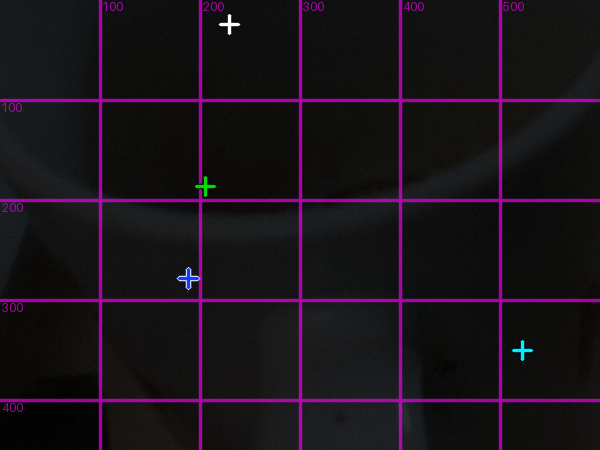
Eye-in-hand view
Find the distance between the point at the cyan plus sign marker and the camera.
12.7 centimeters.

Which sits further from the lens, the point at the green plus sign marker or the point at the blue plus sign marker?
The point at the green plus sign marker.

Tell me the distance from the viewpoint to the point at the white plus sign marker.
16.7 centimeters.

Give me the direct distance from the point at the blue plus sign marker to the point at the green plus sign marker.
7.0 centimeters.

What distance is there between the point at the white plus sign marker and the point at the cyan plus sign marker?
7.3 centimeters.

